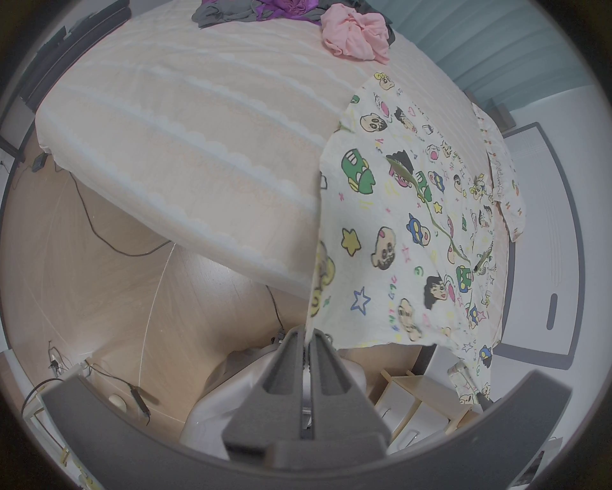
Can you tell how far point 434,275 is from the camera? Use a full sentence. The distance from the camera to point 434,275 is 195 mm.
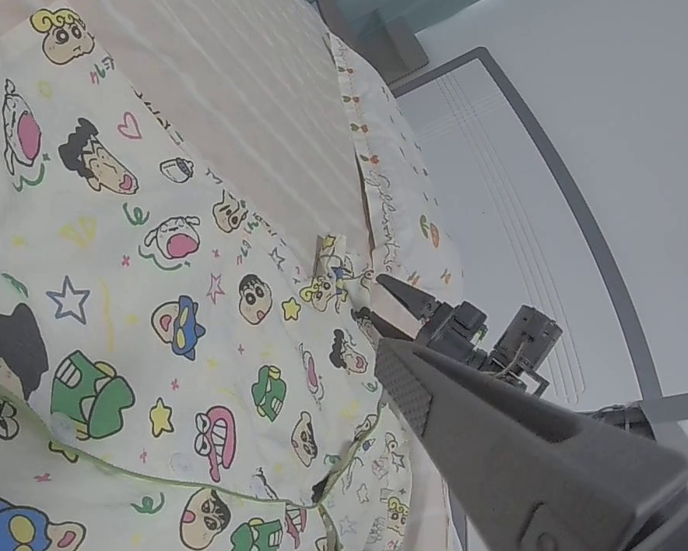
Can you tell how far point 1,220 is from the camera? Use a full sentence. The distance from the camera to point 1,220 is 147 mm.
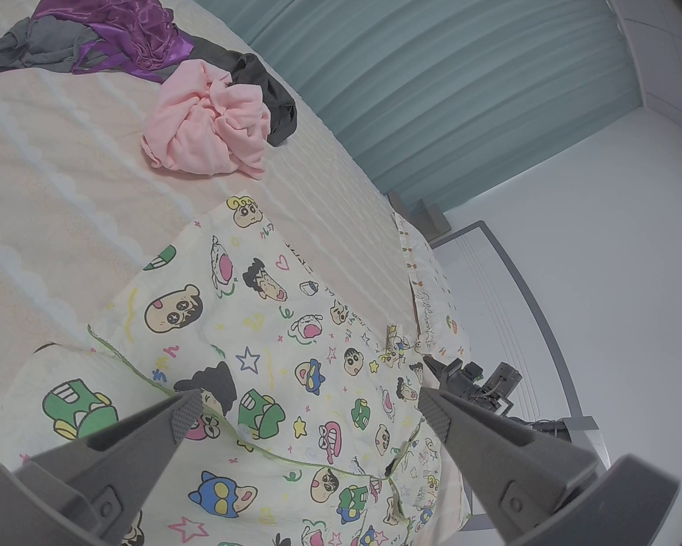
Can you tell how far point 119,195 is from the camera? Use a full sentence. The distance from the camera to point 119,195 is 146 mm.
